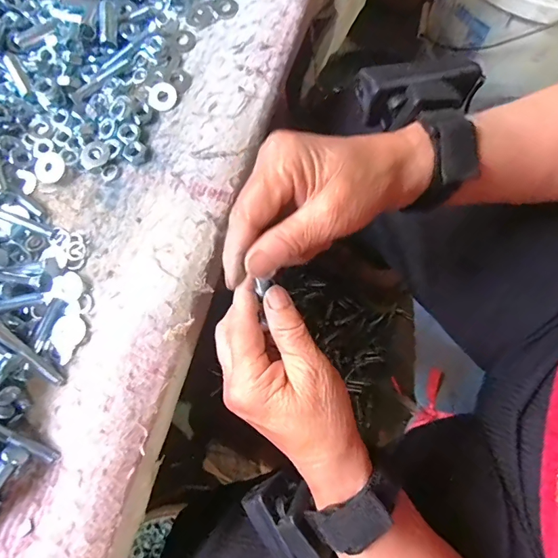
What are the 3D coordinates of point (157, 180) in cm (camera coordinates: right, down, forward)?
(-9.2, -7.5, 29.7)

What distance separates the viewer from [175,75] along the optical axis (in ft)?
1.051

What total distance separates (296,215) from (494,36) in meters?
0.619

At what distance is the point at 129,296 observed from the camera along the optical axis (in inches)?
10.67

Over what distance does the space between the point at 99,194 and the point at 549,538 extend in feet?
1.260

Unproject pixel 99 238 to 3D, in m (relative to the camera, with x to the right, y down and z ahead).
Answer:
(-0.132, -0.030, 0.288)

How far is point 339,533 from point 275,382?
0.283 ft

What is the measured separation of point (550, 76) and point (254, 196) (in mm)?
698

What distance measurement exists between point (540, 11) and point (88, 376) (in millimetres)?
704

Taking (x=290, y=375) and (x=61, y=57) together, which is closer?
(x=290, y=375)

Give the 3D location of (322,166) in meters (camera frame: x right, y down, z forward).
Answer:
(0.022, -0.058, 0.201)

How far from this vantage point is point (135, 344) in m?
0.259

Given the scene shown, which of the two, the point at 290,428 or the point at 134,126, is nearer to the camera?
the point at 290,428

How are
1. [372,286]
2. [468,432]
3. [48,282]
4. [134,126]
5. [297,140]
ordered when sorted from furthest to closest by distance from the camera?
[372,286] → [468,432] → [134,126] → [48,282] → [297,140]

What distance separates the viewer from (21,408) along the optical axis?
0.831 feet

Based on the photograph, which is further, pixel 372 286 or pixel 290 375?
pixel 372 286

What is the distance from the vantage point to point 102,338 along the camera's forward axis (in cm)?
26.3

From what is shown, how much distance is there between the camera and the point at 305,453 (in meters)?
0.216

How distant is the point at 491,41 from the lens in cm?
61.6

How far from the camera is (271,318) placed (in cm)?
23.2

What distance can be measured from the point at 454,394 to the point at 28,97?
47.5cm

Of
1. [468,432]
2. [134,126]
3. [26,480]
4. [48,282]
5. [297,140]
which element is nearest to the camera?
[297,140]

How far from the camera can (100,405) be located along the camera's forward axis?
249mm
